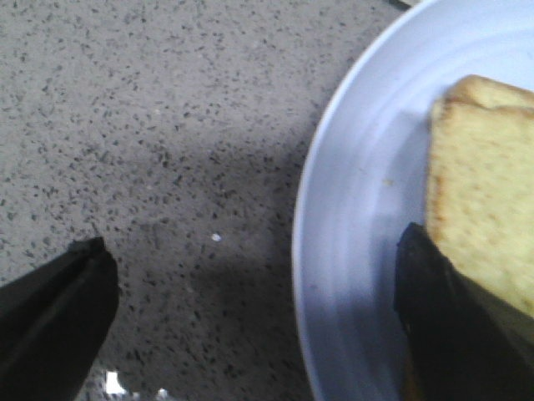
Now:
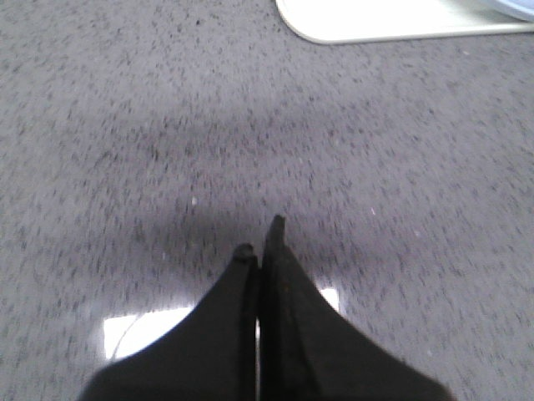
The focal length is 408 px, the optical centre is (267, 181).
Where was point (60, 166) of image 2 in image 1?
[15, 163]
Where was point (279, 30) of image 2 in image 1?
out of view
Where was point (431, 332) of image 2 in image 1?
out of view
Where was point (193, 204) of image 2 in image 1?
[215, 243]
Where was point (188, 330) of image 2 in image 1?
on the gripper
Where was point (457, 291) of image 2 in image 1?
out of view
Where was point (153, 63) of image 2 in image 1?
[177, 23]
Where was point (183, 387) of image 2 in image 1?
on the gripper
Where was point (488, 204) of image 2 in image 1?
out of view
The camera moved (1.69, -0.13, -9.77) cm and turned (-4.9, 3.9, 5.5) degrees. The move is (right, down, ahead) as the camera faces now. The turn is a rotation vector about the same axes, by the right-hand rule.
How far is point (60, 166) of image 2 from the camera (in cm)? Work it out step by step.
Match in image 1: (15, 163)
Lens distortion: small
With the camera's turn undone = (15, 163) rotated by (4.9, -3.9, -5.5) degrees = (-29, 153)
Disparity in x = -29 - 60 = -89 px
Pixels from centre = -29 - 267 = -296 px
Depth = (focal length * move right - pixels from centre * move ahead) / disparity = (408 * 1.69 - (-296) * (-9.77)) / (-89) = (689.52 - 2891.92) / (-89) = -2202.4 / (-89) = 24.7 cm
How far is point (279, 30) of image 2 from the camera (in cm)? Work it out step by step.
Match in image 1: out of view, so can't triangulate
Estimated depth: about 27.0 cm
